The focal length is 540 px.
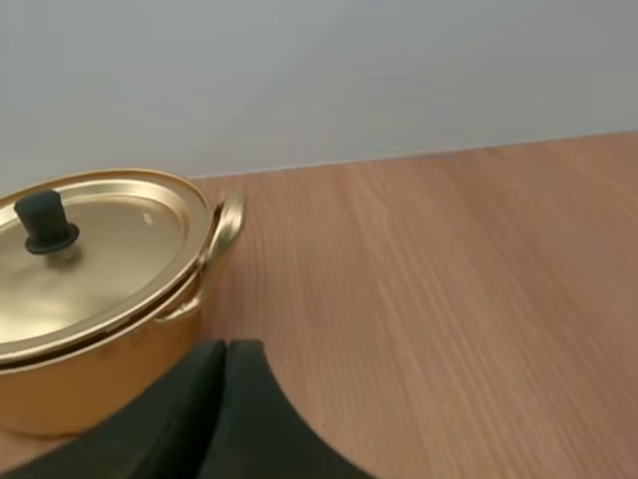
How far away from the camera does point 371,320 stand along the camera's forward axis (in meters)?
0.324

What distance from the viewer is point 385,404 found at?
272 mm

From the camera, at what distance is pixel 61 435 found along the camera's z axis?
0.863ft

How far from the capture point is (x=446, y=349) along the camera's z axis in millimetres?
301

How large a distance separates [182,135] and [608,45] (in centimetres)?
37.1

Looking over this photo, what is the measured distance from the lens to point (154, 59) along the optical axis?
426 millimetres

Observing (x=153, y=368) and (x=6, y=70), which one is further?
(x=6, y=70)

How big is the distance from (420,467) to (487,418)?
43 millimetres

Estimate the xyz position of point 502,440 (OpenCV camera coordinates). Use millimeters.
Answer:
(83, 92, 252)

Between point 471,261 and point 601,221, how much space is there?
4.19 inches

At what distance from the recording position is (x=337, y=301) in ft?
1.113

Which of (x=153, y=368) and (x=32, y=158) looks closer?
(x=153, y=368)

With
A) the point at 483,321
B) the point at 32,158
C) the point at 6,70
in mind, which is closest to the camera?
the point at 483,321

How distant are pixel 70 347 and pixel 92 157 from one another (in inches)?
11.79

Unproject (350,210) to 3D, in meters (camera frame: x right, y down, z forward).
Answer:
(0.025, -0.023, 0.429)

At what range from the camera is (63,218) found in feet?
0.870

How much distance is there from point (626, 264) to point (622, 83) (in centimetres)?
21.6

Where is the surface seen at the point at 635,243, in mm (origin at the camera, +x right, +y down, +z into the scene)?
(209, 3, 367)

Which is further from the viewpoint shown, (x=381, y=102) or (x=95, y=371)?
(x=381, y=102)

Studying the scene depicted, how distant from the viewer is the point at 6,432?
0.884ft

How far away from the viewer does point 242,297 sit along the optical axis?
13.68 inches

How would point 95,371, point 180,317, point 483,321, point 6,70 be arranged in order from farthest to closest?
point 6,70, point 483,321, point 180,317, point 95,371

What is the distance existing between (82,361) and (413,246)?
23.5 centimetres
